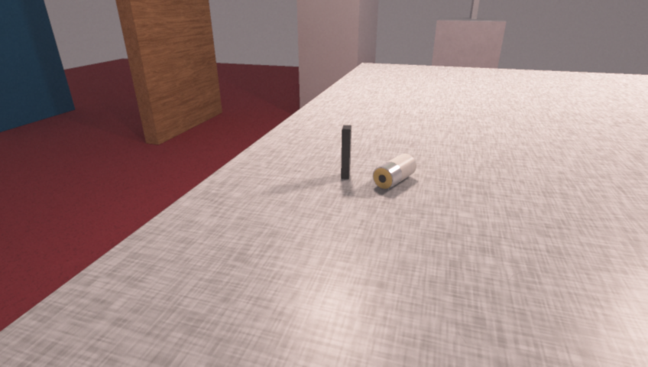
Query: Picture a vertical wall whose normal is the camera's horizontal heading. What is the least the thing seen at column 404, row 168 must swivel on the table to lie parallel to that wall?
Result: 50°
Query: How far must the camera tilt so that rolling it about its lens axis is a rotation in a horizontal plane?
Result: 64°
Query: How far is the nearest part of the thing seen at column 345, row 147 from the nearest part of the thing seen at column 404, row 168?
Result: 0.029 m
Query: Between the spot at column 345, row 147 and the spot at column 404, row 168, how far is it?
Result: 0.067 m
